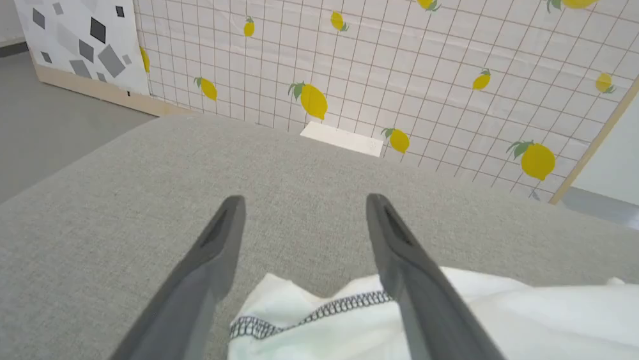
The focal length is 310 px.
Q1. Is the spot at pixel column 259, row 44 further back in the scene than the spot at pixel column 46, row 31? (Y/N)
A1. N.

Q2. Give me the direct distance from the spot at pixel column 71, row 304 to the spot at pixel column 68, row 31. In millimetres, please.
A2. 1228

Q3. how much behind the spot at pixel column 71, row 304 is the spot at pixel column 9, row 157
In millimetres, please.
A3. 647

